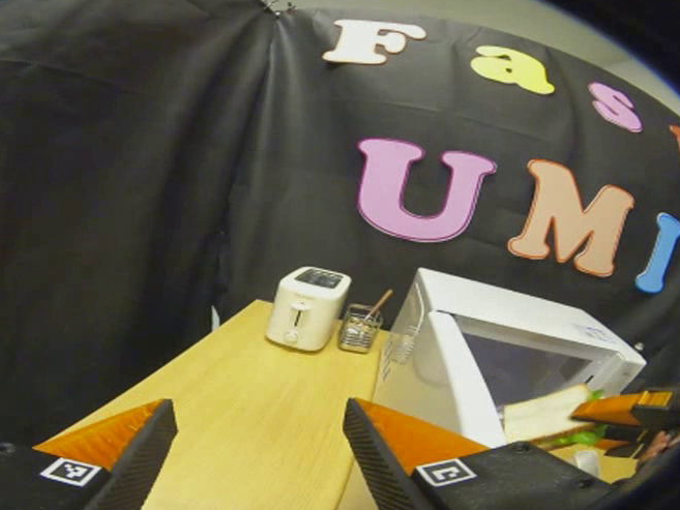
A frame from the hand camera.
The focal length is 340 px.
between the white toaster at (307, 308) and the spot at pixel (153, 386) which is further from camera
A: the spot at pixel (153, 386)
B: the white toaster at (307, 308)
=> B
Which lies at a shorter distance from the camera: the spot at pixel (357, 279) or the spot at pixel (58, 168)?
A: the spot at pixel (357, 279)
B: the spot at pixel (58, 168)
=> B
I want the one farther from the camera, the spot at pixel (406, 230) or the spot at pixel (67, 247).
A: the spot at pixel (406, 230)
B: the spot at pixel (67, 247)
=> A
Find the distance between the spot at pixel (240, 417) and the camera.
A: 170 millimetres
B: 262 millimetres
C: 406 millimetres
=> C
